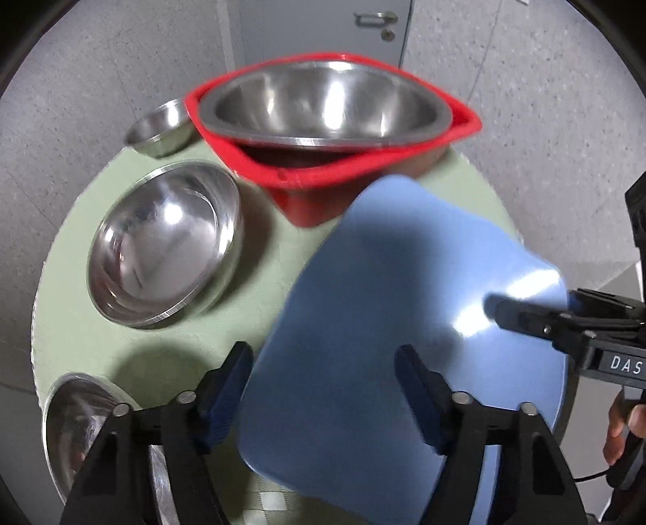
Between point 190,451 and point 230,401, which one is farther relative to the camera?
point 230,401

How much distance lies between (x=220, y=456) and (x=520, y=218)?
952 millimetres

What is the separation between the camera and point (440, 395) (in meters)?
0.073

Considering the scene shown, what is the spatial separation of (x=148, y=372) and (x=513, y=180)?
0.930m

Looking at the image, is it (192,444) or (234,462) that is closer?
(192,444)

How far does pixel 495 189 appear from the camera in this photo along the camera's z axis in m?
0.621

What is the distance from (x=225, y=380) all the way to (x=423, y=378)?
0.073 meters

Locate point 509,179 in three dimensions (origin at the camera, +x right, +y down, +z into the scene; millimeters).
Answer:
(561, -310, 559)

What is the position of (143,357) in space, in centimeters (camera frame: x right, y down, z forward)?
(-20.2, 8.5, 21.4)

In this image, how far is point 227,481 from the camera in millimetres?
163

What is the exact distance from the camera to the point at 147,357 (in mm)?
215

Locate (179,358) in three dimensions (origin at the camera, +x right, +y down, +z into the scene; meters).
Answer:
(-0.150, 0.080, 0.218)

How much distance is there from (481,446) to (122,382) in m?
0.322

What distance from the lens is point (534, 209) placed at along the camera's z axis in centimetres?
56.6

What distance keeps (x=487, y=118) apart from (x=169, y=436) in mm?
806

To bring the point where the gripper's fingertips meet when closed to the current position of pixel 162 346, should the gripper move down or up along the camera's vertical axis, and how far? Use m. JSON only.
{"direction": "down", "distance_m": 0.036}

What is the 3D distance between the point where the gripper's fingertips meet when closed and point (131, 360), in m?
0.240

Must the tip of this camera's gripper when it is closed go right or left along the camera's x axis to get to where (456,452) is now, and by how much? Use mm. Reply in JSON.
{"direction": "right", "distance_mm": 35}

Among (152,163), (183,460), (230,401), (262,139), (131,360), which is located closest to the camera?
(183,460)

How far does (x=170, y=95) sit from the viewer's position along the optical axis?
0.625 m

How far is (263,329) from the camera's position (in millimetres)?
236

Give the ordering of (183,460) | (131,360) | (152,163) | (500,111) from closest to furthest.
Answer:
(183,460) < (131,360) < (152,163) < (500,111)

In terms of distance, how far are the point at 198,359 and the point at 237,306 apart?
7.0 centimetres

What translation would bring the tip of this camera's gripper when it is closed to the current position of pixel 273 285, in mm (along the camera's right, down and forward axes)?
(-53, -30, 126)

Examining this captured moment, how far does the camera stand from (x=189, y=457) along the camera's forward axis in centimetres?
4.6

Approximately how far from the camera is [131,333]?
22.4 centimetres

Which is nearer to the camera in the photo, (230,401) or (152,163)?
(230,401)
